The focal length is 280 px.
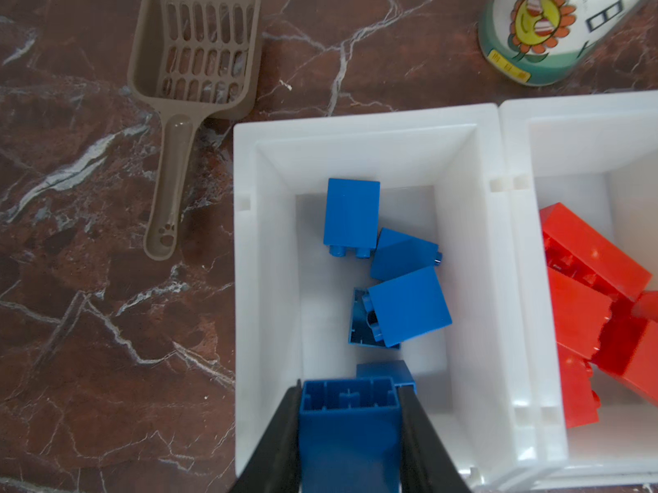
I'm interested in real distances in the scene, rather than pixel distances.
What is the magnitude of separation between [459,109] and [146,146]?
0.739ft

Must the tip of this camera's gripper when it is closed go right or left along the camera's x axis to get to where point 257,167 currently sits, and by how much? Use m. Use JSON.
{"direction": "left", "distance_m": 0.039}

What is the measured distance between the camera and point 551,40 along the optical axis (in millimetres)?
157

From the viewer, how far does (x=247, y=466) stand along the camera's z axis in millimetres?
64

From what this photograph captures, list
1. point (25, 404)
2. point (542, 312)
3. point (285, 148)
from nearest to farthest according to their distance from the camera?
point (542, 312), point (285, 148), point (25, 404)

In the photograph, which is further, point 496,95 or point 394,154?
point 496,95

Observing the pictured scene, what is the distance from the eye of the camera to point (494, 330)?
11.2 cm

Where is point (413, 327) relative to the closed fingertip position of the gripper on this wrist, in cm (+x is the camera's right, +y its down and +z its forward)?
(4.0, -0.9, 5.6)

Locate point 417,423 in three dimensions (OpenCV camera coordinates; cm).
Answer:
(2.4, 4.5, 7.3)

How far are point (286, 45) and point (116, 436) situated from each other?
0.294m

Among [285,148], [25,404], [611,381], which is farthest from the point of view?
[25,404]

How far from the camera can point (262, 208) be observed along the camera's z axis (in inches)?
5.30

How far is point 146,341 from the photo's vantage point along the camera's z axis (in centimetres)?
21.0

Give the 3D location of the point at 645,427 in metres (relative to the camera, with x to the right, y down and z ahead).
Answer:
(0.180, 0.096, 0.142)

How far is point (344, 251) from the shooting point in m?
0.180

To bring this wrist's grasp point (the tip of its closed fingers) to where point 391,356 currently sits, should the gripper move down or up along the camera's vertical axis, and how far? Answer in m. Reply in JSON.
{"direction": "down", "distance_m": 0.019}

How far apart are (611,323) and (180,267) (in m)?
0.278

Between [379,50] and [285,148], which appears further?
[379,50]

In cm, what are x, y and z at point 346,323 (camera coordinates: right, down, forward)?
(1.3, 5.0, 19.1)

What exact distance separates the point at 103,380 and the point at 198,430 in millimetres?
77

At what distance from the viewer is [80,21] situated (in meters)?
0.245

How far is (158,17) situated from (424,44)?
0.204m

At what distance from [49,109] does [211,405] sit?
25.1cm

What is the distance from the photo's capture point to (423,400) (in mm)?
180

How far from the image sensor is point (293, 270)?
0.605 feet

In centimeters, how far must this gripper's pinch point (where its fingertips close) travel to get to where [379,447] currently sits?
1.7
